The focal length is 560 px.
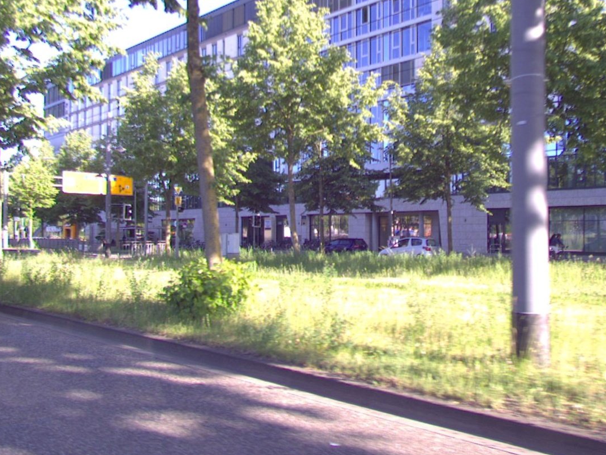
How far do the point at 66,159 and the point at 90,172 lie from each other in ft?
25.9

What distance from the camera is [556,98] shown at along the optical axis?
16.0 meters

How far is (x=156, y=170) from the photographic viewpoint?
29.7 metres

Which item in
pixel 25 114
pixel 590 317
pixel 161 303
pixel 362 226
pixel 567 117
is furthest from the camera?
pixel 362 226

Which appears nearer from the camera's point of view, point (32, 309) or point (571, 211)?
point (32, 309)

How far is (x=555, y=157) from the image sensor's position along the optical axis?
1588 inches

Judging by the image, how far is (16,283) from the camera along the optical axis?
1310 cm

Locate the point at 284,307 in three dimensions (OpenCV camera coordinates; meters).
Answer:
(-0.28, 1.22, 8.98)

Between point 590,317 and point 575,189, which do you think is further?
point 575,189

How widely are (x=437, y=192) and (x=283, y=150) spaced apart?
11383 mm

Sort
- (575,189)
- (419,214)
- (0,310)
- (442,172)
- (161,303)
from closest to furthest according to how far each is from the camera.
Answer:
(161,303) → (0,310) → (442,172) → (575,189) → (419,214)

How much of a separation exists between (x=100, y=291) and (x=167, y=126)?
65.4ft

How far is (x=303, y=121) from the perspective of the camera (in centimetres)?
2267

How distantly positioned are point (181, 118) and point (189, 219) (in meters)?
46.1

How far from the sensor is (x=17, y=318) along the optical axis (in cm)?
1030

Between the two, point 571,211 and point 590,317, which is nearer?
point 590,317

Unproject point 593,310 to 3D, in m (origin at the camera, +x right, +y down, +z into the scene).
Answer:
(4.94, 1.38, 9.23)

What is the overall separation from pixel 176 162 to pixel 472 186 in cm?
1631

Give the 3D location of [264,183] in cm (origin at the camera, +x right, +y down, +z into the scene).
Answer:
(-304, -341, 4562)

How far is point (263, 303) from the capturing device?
27.1ft

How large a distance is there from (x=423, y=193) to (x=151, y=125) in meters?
15.1

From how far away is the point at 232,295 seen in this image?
26.4 feet

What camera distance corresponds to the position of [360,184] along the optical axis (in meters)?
39.4
